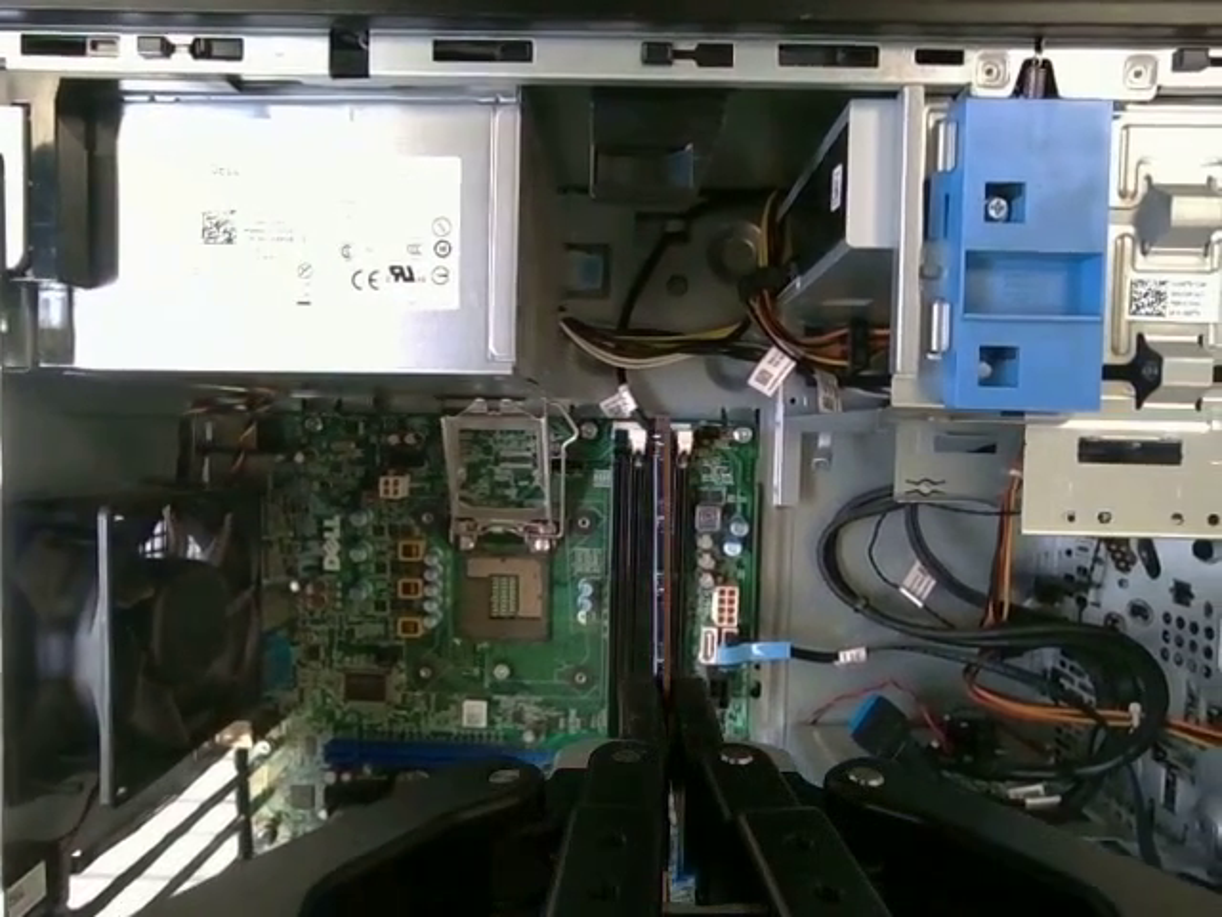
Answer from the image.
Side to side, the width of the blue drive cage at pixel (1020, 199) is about 4 cm.
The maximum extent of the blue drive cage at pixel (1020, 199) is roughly 8 cm.
